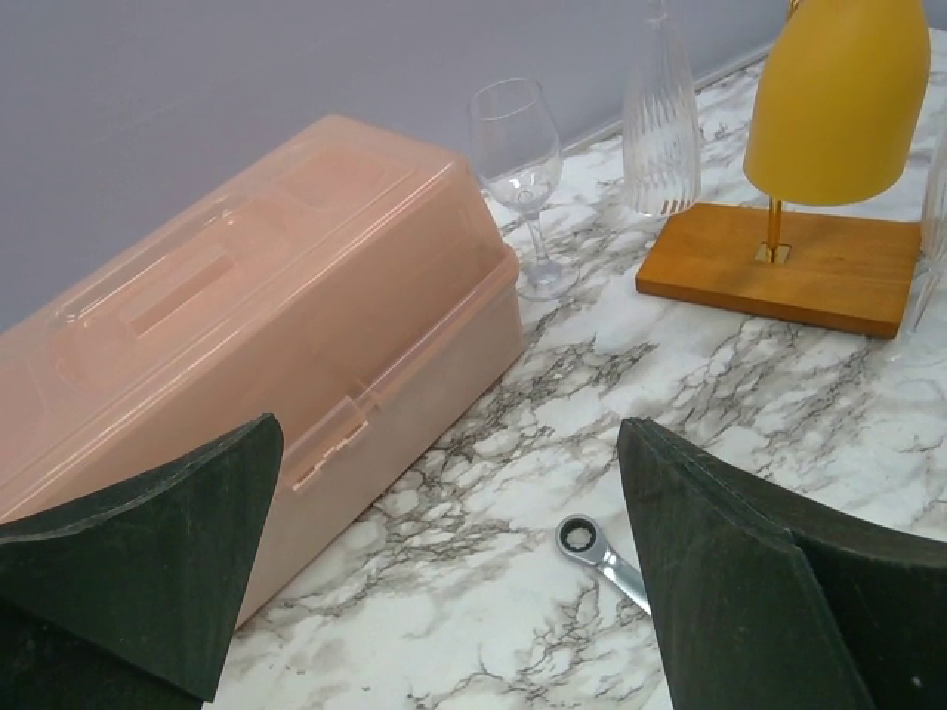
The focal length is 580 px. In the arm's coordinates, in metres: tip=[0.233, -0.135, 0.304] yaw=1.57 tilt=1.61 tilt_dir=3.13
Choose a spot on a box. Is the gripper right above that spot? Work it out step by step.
Box: at (333, 295)
Going straight down, the gripper lands at: (590, 697)
Error right in the image ≈ -0.115 m
Error up in the image ≈ 0.195 m
Image right, in the arm's axes = (cos(yaw), sin(yaw)) = (cos(1.57), sin(1.57)) = (0.001, 1.000)
Image up, in the arm's axes = (-sin(yaw), cos(yaw)) = (-1.000, 0.001)
Move = error right × image right + error up × image up = -0.115 × (0.001, 1.000) + 0.195 × (-1.000, 0.001) = (-0.195, -0.115) m
New position = tip + move = (0.233, -0.135) + (-0.195, -0.115) = (0.038, -0.250) m
Distance to move = √((-0.195)² + (-0.115)²) = 0.226 m
Lined up (within 0.02 m)? 0.226 ≥ 0.02, so no
